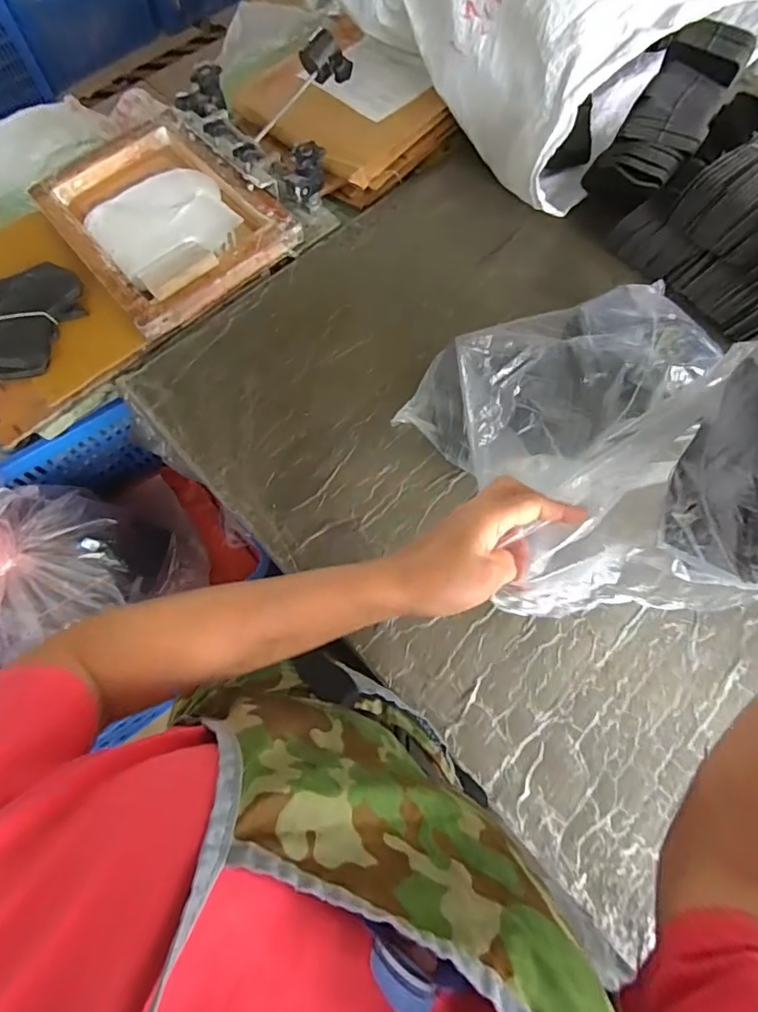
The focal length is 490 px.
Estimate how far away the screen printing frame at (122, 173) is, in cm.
74.9
